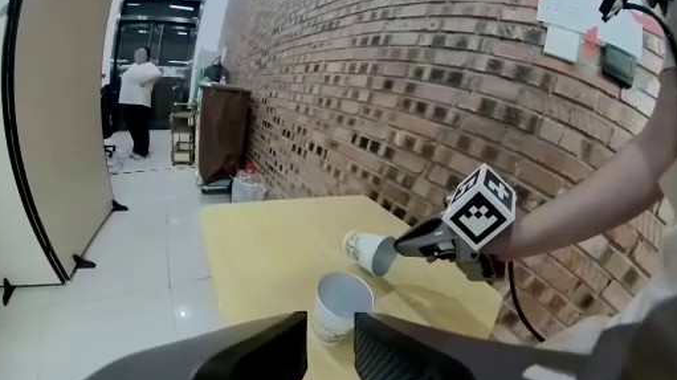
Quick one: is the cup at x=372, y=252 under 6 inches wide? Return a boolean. true
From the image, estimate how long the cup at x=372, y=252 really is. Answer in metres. 0.104 metres
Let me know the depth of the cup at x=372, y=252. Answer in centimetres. 34.7 centimetres
